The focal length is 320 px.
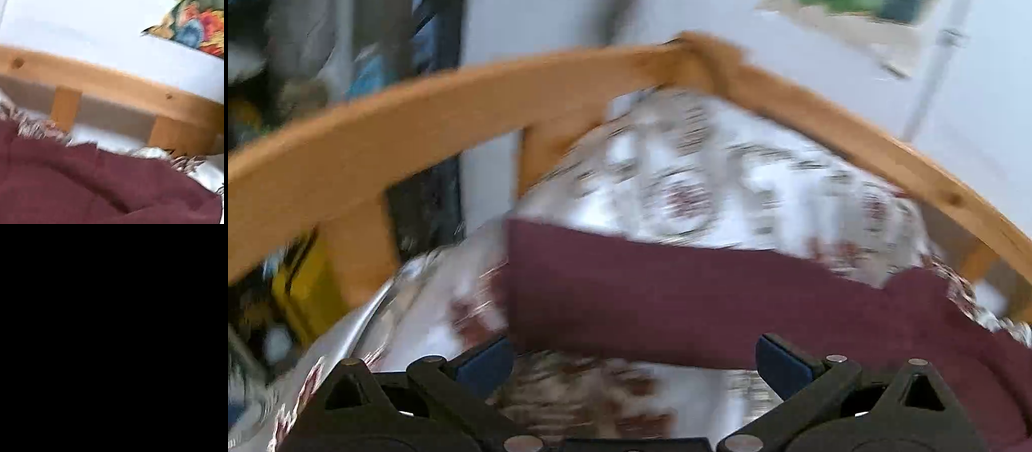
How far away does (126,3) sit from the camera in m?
0.62

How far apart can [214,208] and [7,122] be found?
363 mm

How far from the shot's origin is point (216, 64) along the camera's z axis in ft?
2.05

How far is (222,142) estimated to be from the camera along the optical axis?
0.58 m

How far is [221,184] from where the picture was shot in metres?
0.44

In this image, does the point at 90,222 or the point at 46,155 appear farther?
the point at 46,155

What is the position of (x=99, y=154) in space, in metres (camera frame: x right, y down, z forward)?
(-0.020, 0.064, 0.481)

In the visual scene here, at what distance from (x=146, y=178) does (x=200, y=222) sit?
0.375 feet

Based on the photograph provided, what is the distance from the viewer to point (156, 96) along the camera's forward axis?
575mm

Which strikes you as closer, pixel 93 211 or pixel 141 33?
pixel 93 211

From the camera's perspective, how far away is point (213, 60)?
2.054 feet

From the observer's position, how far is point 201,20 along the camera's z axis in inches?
24.34

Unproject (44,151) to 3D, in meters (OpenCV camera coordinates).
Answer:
(-0.097, 0.055, 0.450)

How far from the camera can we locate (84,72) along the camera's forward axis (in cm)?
58.0

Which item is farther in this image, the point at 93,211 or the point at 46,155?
the point at 46,155

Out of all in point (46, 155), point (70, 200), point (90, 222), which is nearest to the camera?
point (90, 222)

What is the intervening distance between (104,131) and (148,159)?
0.459ft

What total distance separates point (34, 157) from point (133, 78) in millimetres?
236

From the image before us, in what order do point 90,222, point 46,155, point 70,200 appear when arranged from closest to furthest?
point 90,222 → point 70,200 → point 46,155

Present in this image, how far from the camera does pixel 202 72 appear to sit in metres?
0.63

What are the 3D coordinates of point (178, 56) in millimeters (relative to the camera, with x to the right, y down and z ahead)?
(131, -115, 630)

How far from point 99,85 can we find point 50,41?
0.521 feet

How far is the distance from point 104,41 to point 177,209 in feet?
1.28
